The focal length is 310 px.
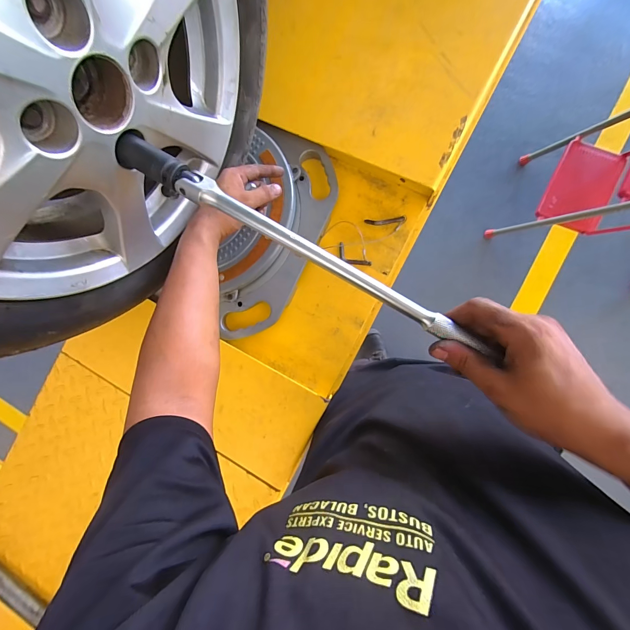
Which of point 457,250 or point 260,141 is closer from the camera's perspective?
point 260,141

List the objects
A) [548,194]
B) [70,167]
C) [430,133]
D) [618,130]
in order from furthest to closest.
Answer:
[618,130] > [548,194] > [430,133] > [70,167]

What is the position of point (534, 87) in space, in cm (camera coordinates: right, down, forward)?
(91.0, -94.2, 126.4)

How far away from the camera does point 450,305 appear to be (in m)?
1.303

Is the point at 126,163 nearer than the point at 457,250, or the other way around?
the point at 126,163

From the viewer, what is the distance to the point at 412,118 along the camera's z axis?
0.510 meters

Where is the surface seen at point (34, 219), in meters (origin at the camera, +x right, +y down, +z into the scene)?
(-0.331, -0.112, 0.361)

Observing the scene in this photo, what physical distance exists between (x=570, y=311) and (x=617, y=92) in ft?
2.945

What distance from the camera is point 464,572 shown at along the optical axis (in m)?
0.164

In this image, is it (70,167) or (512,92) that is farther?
(512,92)

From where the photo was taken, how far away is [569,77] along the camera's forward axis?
1.263 meters

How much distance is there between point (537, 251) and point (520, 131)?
500 millimetres

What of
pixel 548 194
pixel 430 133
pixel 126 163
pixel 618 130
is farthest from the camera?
pixel 618 130

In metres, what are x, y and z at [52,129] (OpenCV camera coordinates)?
(-0.214, -0.151, 0.249)

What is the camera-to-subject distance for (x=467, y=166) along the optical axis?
1.206m

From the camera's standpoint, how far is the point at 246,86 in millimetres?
393

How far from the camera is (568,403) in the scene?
0.208 m

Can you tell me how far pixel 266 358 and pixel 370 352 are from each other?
28.77 inches

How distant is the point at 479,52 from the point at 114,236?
60.9cm

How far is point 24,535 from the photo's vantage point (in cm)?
56.5

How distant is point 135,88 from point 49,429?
607 mm

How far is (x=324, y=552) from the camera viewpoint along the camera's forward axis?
178mm

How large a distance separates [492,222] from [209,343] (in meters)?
1.313
